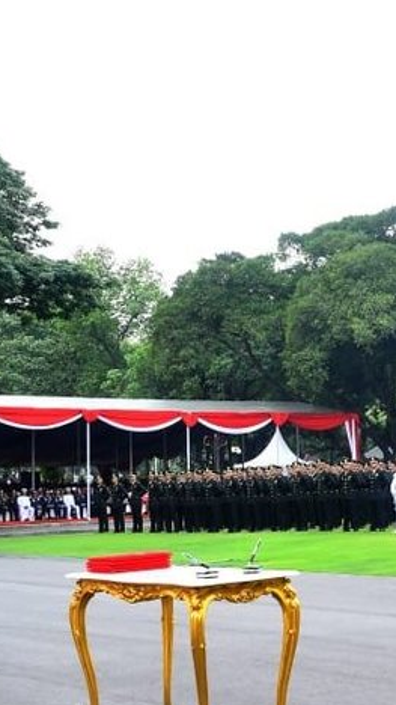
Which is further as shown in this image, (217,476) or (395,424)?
(395,424)

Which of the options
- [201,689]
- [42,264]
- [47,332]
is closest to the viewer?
[201,689]

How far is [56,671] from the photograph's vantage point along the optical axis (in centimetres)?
938

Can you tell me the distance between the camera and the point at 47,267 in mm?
33127

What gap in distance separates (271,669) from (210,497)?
831 inches

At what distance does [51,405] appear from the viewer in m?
39.0

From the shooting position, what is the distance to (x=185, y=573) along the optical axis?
22.2 feet

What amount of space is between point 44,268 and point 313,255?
64.8 ft

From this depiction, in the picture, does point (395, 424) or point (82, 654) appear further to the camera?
point (395, 424)

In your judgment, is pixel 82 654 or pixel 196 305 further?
pixel 196 305

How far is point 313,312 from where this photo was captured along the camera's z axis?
44.4m

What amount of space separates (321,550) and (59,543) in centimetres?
800

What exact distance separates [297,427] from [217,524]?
15.3 m

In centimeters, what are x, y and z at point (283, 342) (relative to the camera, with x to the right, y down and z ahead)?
(343, -39, 4865)

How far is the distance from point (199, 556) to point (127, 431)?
67.8 ft

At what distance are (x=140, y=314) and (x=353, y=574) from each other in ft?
164

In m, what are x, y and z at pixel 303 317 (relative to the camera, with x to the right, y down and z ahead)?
(3.86, -1.29, 44.64)

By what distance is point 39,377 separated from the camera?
6506 centimetres

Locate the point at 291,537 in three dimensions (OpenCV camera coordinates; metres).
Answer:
(2.00, 3.96, 26.06)

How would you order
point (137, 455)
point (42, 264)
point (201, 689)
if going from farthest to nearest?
1. point (137, 455)
2. point (42, 264)
3. point (201, 689)

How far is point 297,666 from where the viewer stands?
9.23 meters

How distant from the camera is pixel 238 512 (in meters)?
30.1

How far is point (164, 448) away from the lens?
45129 mm
